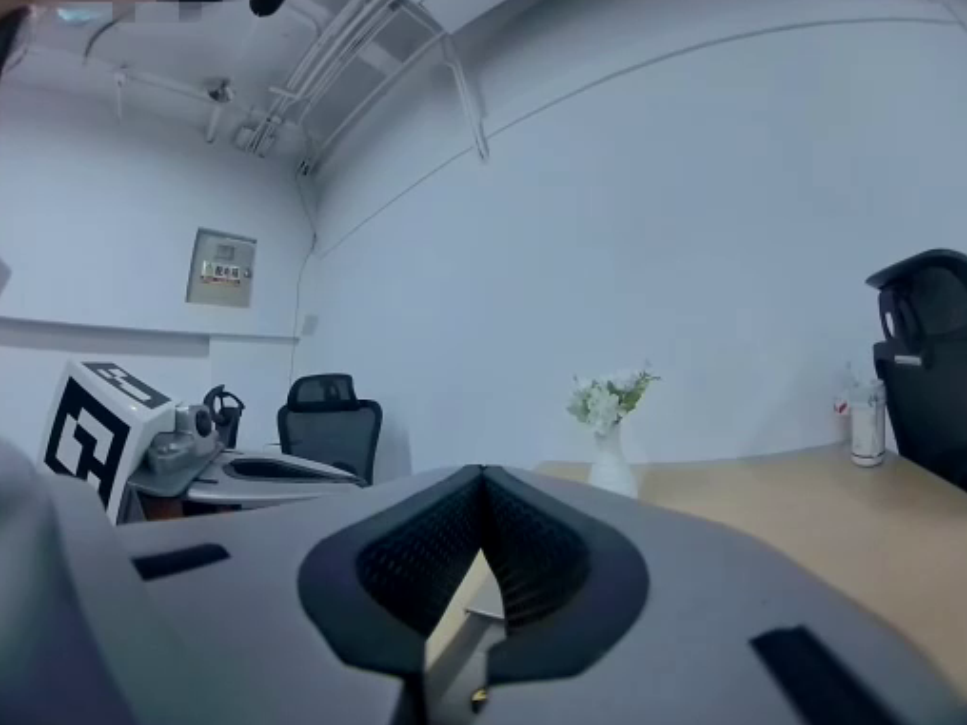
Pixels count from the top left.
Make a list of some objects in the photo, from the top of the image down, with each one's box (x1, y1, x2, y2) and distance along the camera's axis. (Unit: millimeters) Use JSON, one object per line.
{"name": "white flower bouquet", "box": [567, 369, 661, 436], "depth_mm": 495}
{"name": "black office chair", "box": [287, 375, 358, 409], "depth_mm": 1264}
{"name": "black office chair", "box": [278, 400, 383, 485], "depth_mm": 1194}
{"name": "white vase", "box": [588, 424, 638, 499], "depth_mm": 498}

